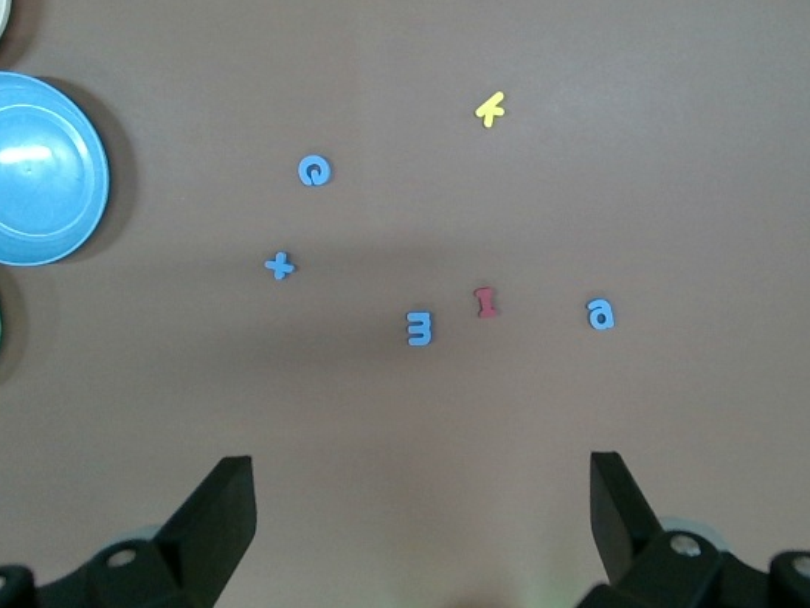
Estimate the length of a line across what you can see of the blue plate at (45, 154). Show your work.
Actual size: about 18.7 cm
Edge pixels: (46, 84), (46, 263)
Apparent size = 263 - 84 = 179 px
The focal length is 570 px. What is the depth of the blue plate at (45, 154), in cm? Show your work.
Distance from the camera = focal length * actual size / apparent size = 570 * 18.7 / 179 = 59.5 cm
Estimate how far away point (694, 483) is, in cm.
65.1
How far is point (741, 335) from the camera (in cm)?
61.8
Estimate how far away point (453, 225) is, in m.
0.606
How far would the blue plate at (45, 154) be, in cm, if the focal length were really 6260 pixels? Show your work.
Distance from the camera = focal length * actual size / apparent size = 6260 * 18.7 / 179 = 654.0 cm
